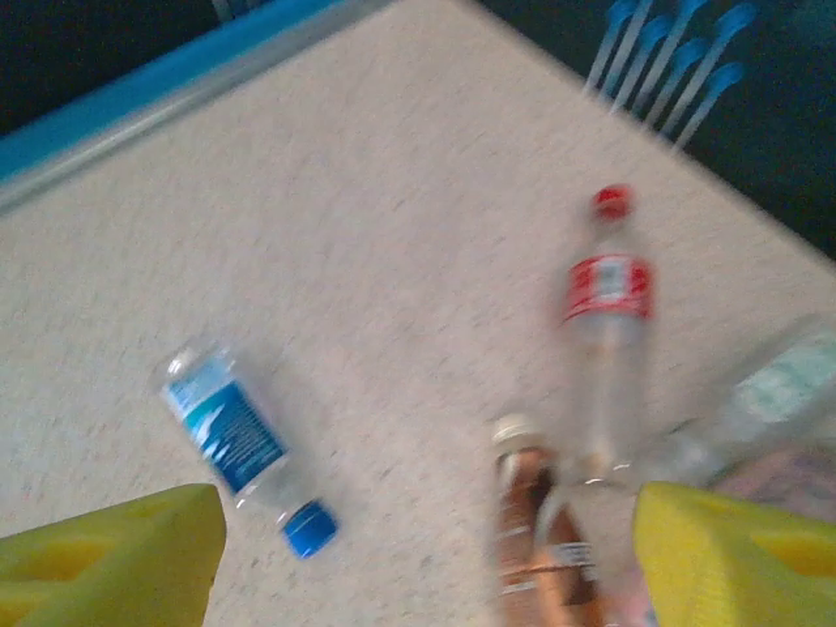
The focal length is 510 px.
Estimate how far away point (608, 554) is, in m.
0.344
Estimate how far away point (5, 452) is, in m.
0.365
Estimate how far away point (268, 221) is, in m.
0.452
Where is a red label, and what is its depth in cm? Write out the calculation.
Position in the image: (608, 281)
Edge pixels: (568, 287), (651, 286)
Apparent size = √((651 - 568)² + (287 - 286)²) = 83 px
Real size ≈ 5.8 cm
Depth = focal length × real size / apparent size = 510 × 5.8 / 83 = 35.6 cm
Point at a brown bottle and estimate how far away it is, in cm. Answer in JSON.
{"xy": [546, 568], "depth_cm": 28.8}
